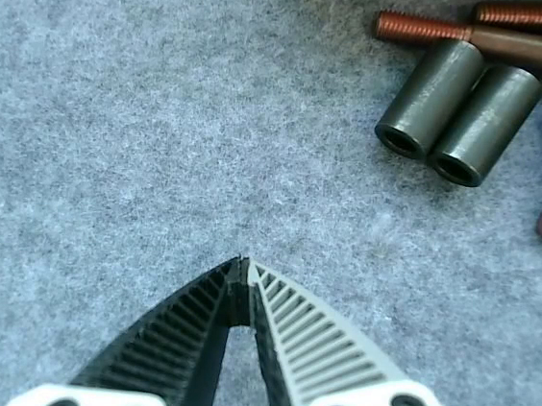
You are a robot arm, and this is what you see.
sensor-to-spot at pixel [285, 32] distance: 15 centimetres
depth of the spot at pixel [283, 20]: 15 centimetres
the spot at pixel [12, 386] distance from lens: 13 centimetres
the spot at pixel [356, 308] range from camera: 13 centimetres
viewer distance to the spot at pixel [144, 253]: 14 centimetres
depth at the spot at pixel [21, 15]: 15 centimetres
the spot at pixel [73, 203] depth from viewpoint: 14 centimetres
